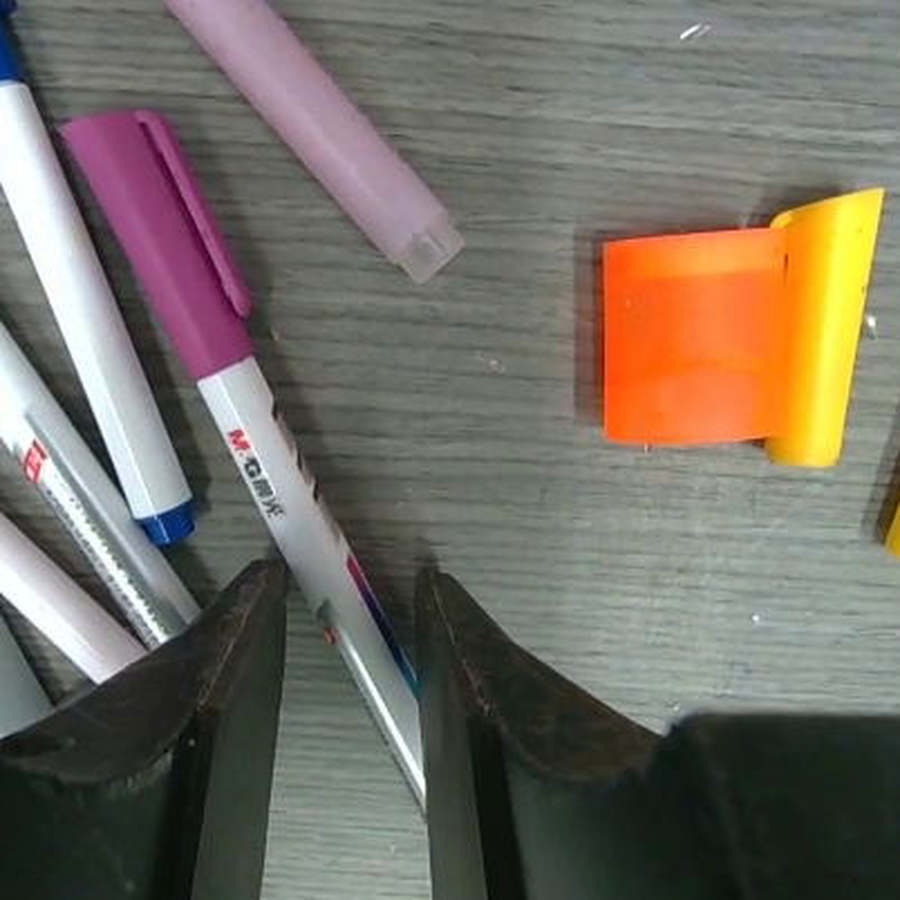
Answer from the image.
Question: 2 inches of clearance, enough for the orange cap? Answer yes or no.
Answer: yes

